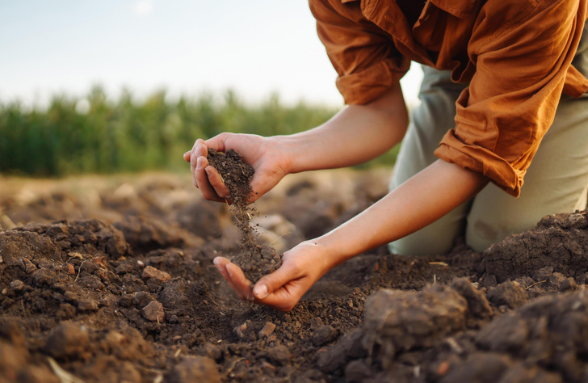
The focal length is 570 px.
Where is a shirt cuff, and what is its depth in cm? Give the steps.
Location: (481, 162)
Opposite edges: (441, 141), (522, 184)
Size in pixels = √((522 − 441)² + (184 − 141)²) = 92 px
True size ≈ 14.0 cm
Distance from the camera = focal length × true size / size in pixels = 570 × 14.0 / 92 = 86.7 cm
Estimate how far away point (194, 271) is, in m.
1.059
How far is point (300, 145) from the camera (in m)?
1.020
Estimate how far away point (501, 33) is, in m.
0.836
